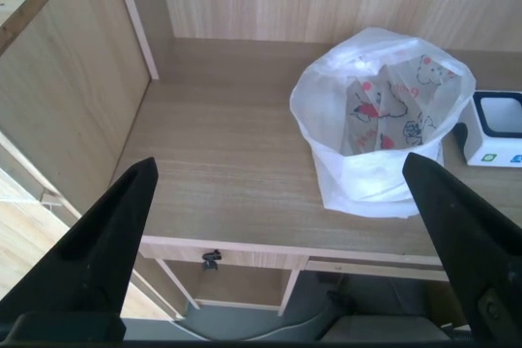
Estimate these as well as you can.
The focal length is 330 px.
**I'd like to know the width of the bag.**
23.9 centimeters.

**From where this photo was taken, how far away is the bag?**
58.0 centimeters.

